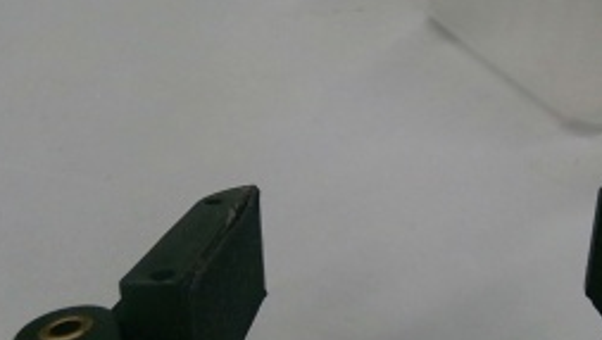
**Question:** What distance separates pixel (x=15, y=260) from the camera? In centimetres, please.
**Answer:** 20.7

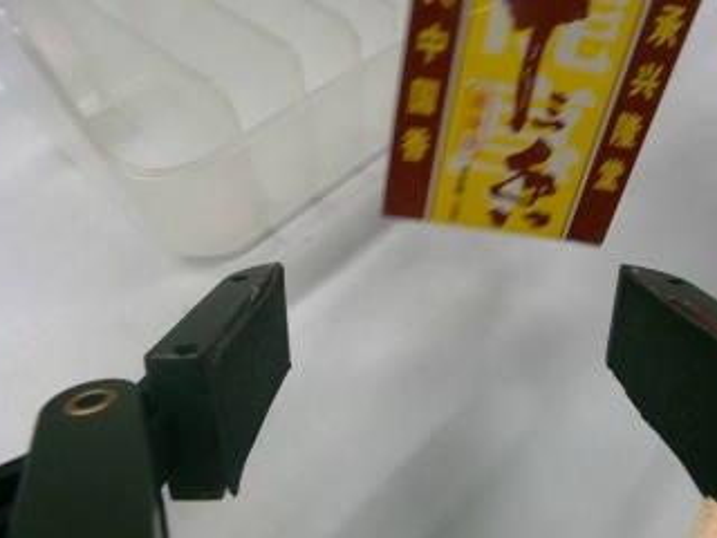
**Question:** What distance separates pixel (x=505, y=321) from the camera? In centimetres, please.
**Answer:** 16.5

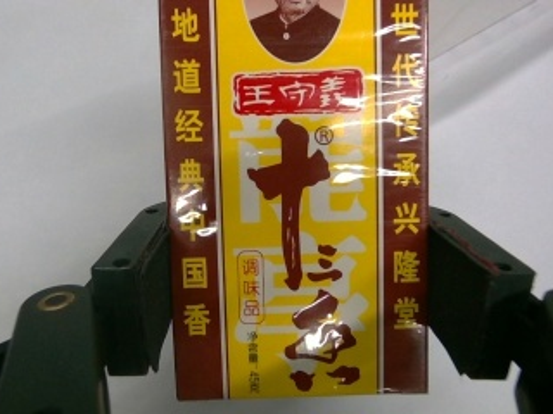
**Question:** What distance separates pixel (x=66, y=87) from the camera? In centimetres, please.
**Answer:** 17.5

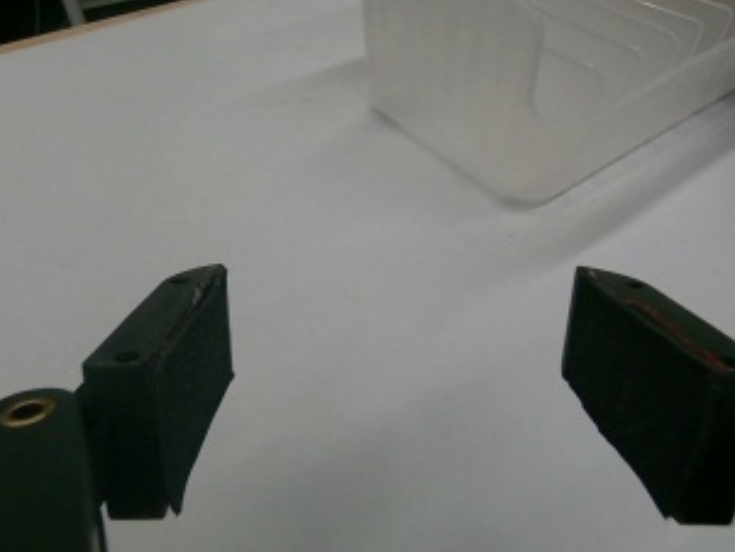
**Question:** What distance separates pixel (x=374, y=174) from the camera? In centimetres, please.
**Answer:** 27.3

